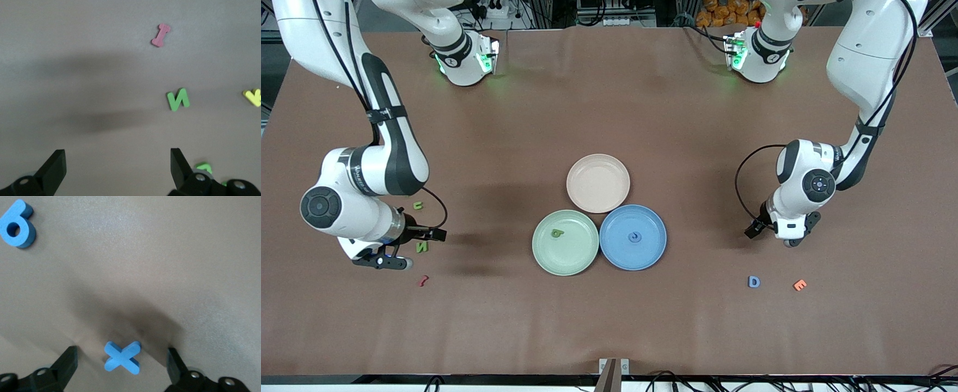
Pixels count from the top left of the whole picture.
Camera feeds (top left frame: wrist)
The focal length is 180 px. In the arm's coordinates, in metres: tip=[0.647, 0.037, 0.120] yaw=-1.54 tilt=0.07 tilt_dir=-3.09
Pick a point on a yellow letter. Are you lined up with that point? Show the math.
Yellow letter: at (255, 97)
Spot straight below the gripper: (122, 109)
Error right in the picture ≈ 0.210 m
Error up in the picture ≈ 0.017 m
Picture right, in the arm's axes = (cos(yaw), sin(yaw)) = (cos(-1.54), sin(-1.54)) = (0.031, -1.000)
Picture up, in the arm's axes = (-sin(yaw), cos(yaw)) = (1.000, 0.031)
Move = error right × picture right + error up × picture up = 0.210 × (0.031, -1.000) + 0.017 × (1.000, 0.031) = (0.024, -0.209) m
Goal = tip + move = (0.647, 0.037) + (0.024, -0.209) = (0.671, -0.172) m
Distance to move = √(0.024² + (-0.209)²) = 0.210 m
Lined up (within 0.02 m)? 0.210 ≥ 0.02, so no
